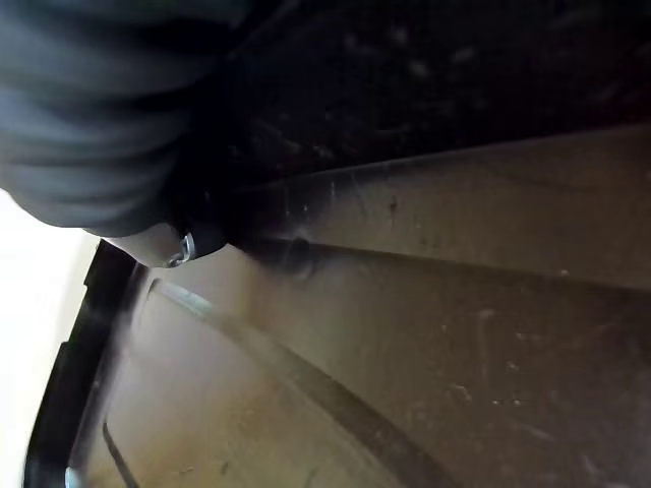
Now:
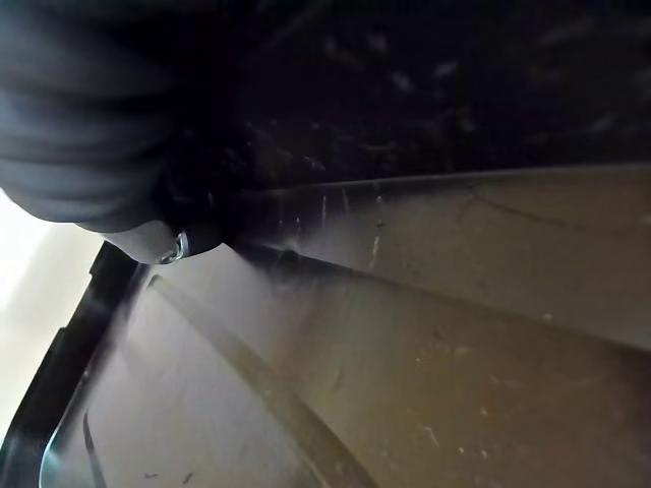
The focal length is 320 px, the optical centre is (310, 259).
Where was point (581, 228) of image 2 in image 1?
moved
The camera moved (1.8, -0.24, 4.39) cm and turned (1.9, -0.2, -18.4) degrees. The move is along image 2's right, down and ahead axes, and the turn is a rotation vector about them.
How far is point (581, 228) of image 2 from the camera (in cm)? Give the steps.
Match in image 1: it moved, so can't triangulate
Estimated depth: about 4.2 cm
